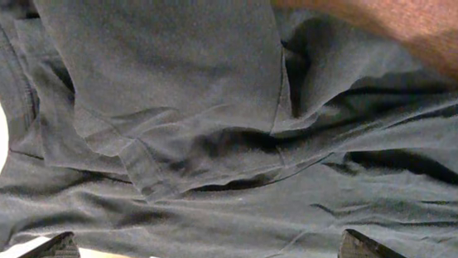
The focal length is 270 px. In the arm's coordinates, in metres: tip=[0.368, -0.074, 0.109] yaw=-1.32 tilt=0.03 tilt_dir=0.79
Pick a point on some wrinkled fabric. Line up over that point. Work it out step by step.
Wrinkled fabric: pixel (193, 124)
Where the gripper would land: (212, 138)
Offset right in the picture ≈ -0.012 m
Offset up in the picture ≈ 0.014 m
Picture right, in the arm's axes = (cos(yaw), sin(yaw)) = (cos(-1.32), sin(-1.32)) = (0.248, -0.969)
Picture up, in the arm's axes = (-sin(yaw), cos(yaw)) = (0.969, 0.248)
Move = offset right × picture right + offset up × picture up = -0.012 × (0.248, -0.969) + 0.014 × (0.969, 0.248) = (0.011, 0.015) m
Goal = tip + move = (0.368, -0.074) + (0.011, 0.015) = (0.379, -0.059) m
Length of the move = √(0.011² + 0.015²) = 0.019 m
Lined up before moving (within 0.02 m)? 0.019 < 0.02, so yes
